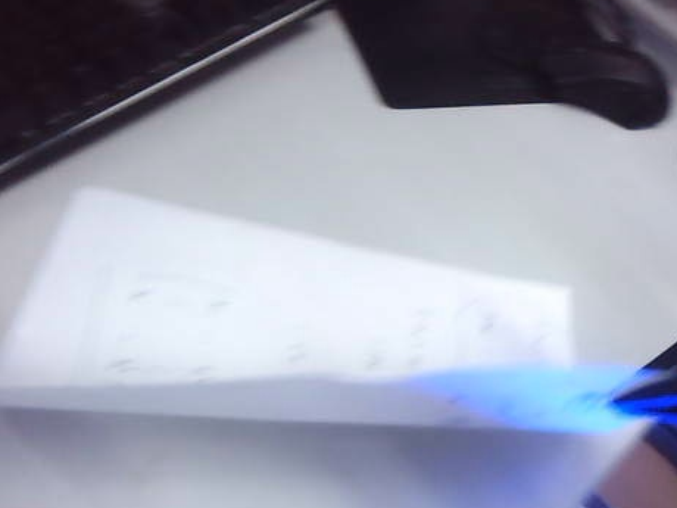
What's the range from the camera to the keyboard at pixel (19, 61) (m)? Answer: roughly 0.362 m
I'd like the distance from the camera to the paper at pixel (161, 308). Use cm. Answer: roughly 34.7 cm
